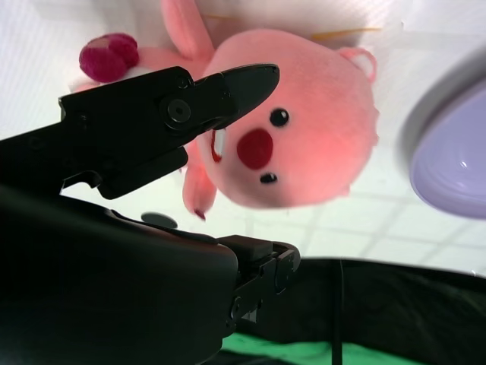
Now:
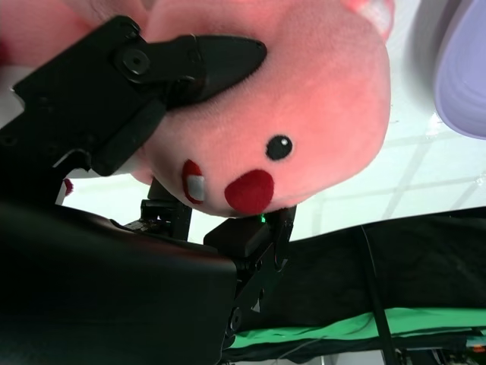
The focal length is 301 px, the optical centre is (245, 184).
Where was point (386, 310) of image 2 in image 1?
[343, 344]
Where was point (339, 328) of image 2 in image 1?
[298, 351]
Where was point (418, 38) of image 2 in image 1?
[407, 129]
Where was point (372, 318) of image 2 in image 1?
[329, 348]
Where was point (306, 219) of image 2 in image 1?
[295, 240]
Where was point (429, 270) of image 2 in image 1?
[390, 318]
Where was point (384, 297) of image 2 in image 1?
[345, 332]
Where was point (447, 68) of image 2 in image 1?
[421, 155]
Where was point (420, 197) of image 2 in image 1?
[392, 246]
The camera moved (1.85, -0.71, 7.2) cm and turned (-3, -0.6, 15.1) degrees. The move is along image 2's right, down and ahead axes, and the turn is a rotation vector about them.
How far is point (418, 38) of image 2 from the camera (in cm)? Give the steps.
Same point in image 1: (407, 129)
Lens distortion: small
Corrected for the turn = (407, 129) rotated by (3, 0.6, -15.1) degrees = (391, 71)
Parallax in y = 71 - 38 = 33 px
Pixels from centre = 71 - 184 = -113 px
Depth = (focal length · move down - pixels from centre · move ahead) / parallax = (301 · (-0.71) - (-113) · 7.2) / 33 = (-213.71 - (-813.6)) / 33 = 599.89 / 33 = 18.2 cm
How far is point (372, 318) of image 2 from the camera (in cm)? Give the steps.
Same point in image 1: (329, 348)
Lens distortion: small
Corrected for the turn = (329, 348) rotated by (3, 0.6, -15.1) degrees = (367, 302)
Parallax in y = 302 - 318 = -16 px
Pixels from centre = 302 - 184 = 118 px
Depth = (focal length · move down - pixels from centre · move ahead) / parallax = (301 · (-0.71) - 118 · 7.2) / (-16) = (-213.71 - 849.6) / (-16) = -1063.31 / (-16) = 66.5 cm
